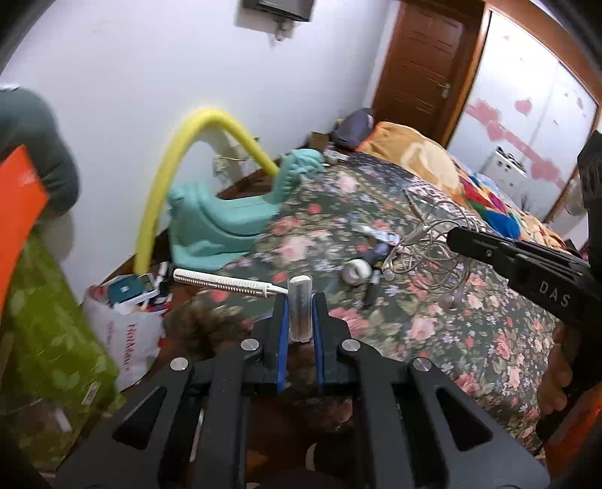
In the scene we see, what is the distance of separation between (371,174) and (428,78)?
245.6 cm

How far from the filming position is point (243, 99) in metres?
0.866

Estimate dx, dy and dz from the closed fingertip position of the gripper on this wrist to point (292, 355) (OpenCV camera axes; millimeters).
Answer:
(-10, 109, 141)

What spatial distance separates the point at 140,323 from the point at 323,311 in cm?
65.1

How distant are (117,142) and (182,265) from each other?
0.466m

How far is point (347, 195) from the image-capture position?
0.513m

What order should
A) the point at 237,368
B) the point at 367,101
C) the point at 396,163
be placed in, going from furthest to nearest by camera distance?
the point at 367,101
the point at 396,163
the point at 237,368

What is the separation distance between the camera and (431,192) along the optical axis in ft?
1.797

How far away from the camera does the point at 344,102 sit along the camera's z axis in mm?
1898

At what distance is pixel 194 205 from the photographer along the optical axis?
645mm

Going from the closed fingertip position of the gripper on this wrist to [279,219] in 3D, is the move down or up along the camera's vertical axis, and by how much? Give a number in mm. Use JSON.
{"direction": "up", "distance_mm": 79}

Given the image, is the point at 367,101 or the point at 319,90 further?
the point at 367,101

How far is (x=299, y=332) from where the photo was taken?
126mm

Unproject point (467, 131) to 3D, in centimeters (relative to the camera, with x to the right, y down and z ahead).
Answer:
(151.0, -100.7, 150.8)

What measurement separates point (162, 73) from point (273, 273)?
0.705 meters

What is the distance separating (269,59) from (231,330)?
112.2cm

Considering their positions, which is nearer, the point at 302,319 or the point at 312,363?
the point at 302,319

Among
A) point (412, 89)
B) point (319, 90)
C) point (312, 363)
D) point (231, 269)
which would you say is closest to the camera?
point (312, 363)

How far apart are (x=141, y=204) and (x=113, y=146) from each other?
0.258 metres

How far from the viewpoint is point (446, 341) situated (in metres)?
0.301

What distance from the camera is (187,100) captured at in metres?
0.630

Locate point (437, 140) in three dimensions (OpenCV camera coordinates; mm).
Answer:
(1541, -1163, 2108)

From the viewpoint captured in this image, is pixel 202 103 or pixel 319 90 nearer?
pixel 202 103

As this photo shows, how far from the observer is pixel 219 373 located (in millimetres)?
62

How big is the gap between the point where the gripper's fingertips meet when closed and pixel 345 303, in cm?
19.9

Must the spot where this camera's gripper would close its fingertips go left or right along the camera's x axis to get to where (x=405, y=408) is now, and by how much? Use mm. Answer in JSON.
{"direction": "right", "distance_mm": 35}

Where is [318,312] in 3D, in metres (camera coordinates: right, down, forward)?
(0.008, 0.031, 0.100)
